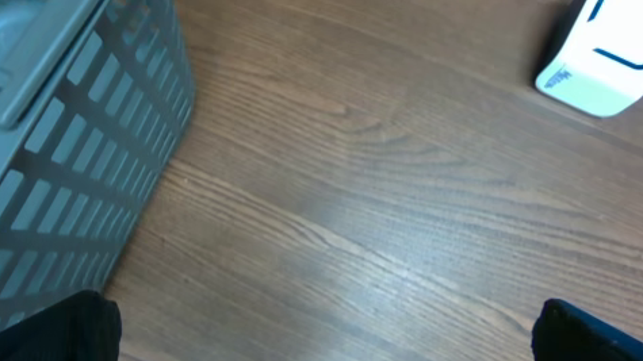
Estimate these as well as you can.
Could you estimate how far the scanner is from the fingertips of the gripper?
44.9 cm
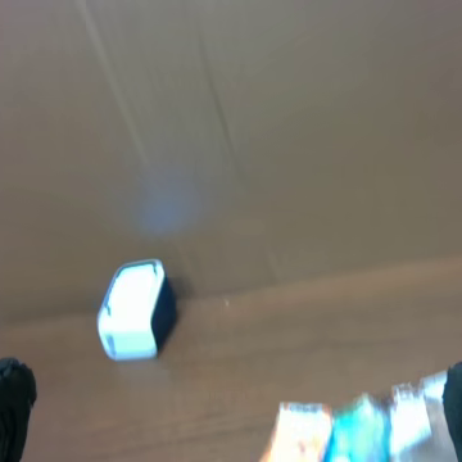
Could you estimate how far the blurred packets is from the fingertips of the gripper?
30.0 cm
